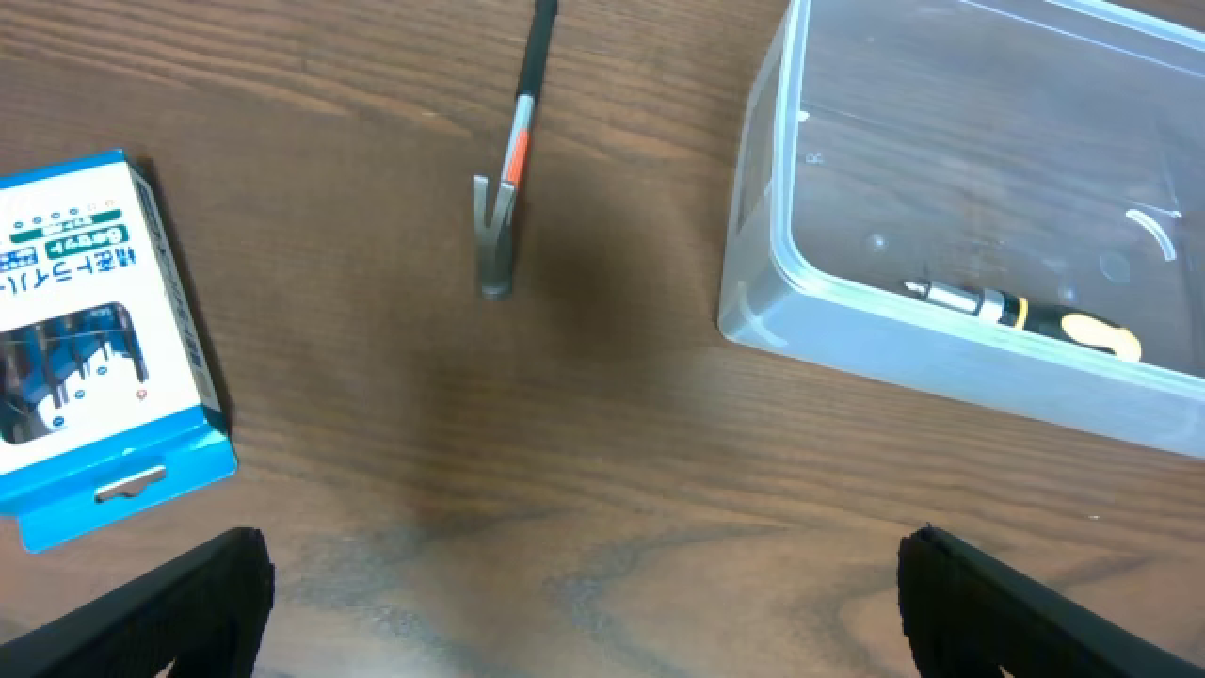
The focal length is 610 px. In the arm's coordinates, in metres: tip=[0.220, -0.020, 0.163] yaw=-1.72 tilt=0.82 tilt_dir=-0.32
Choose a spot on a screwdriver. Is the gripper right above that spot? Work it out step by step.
Screwdriver: pixel (1057, 321)
Spot straight below the gripper: (527, 556)
Error right in the image ≈ 0.264 m
Error up in the image ≈ 0.118 m
Image right, in the arm's axes = (cos(yaw), sin(yaw)) = (cos(-1.72), sin(-1.72)) = (-0.149, -0.989)
Image up, in the arm's axes = (-sin(yaw), cos(yaw)) = (0.989, -0.149)
Move = error right * image right + error up * image up = 0.264 * (-0.149, -0.989) + 0.118 * (0.989, -0.149) = (0.077, -0.279) m
Goal = tip + move = (0.220, -0.020) + (0.077, -0.279) = (0.297, -0.299) m
Length of the move = sqrt(0.077^2 + (-0.279)^2) = 0.289 m
Lined up (within 0.02 m)? 0.289 >= 0.02, so no
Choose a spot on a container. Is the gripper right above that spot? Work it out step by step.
Container: pixel (972, 144)
Spot straight below the gripper: (527, 556)
Error right in the image ≈ 0.256 m
Error up in the image ≈ 0.241 m
Image right, in the arm's axes = (cos(yaw), sin(yaw)) = (cos(-1.72), sin(-1.72)) = (-0.149, -0.989)
Image up, in the arm's axes = (-sin(yaw), cos(yaw)) = (0.989, -0.149)
Move = error right * image right + error up * image up = 0.256 * (-0.149, -0.989) + 0.241 * (0.989, -0.149) = (0.200, -0.289) m
Goal = tip + move = (0.220, -0.020) + (0.200, -0.289) = (0.420, -0.309) m
Length of the move = sqrt(0.200^2 + (-0.289)^2) = 0.351 m
Lined up (within 0.02 m)? 0.351 >= 0.02, so no
